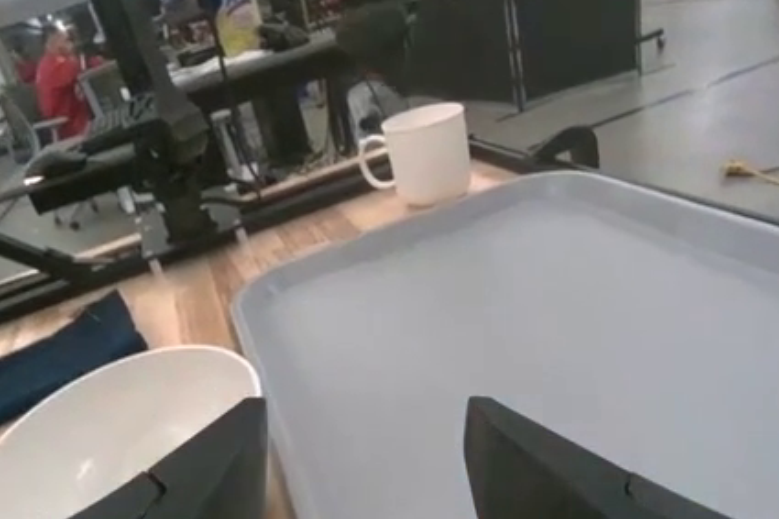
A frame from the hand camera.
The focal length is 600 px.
tool tip to the tray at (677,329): 331 mm.
